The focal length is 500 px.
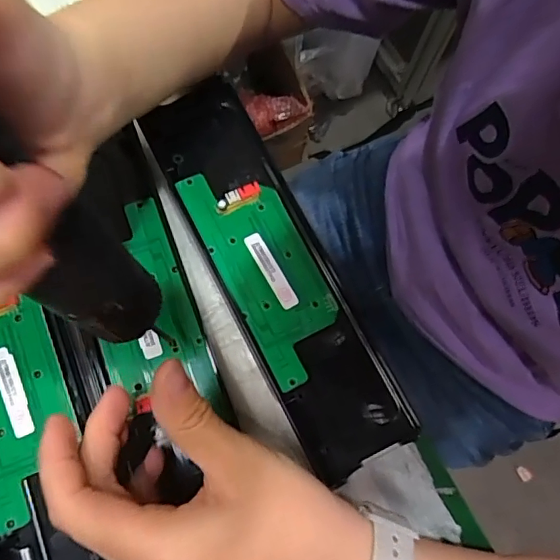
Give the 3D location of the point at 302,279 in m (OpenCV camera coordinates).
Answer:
(0.013, -0.001, 0.293)

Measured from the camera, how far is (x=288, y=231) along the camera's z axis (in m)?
0.302

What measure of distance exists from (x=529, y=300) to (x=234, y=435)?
0.212 meters

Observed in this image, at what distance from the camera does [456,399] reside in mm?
460

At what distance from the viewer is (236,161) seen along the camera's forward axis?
314 mm

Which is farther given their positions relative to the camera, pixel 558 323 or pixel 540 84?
pixel 558 323

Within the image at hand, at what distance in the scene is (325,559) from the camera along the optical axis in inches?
7.70

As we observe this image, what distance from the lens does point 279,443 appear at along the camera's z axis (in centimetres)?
27.1

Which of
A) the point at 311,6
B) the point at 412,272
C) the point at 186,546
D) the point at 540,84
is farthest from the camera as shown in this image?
the point at 412,272

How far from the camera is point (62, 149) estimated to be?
6.35 inches

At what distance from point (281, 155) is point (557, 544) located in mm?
1008

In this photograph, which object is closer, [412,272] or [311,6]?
[311,6]

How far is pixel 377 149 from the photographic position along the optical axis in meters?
0.538

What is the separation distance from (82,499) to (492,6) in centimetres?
28.9

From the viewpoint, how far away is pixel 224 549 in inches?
7.00

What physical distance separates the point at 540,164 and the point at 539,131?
19mm

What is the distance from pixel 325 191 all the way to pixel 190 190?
243mm

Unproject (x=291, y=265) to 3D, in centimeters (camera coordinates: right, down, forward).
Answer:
(0.7, -0.9, 29.5)

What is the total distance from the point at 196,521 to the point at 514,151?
0.238 metres

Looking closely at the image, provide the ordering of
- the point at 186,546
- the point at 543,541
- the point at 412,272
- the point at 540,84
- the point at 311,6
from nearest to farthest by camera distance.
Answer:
the point at 186,546, the point at 540,84, the point at 311,6, the point at 412,272, the point at 543,541

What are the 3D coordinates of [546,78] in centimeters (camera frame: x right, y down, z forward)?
(12.7, -9.6, 23.7)

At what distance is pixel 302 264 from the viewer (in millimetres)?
296
